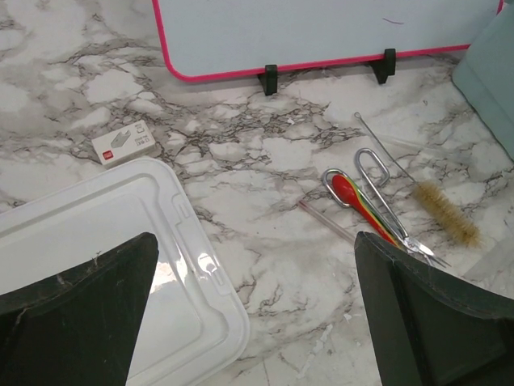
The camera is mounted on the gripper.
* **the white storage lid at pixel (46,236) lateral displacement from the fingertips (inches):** left 7.9
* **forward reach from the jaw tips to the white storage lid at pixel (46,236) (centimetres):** 9.6
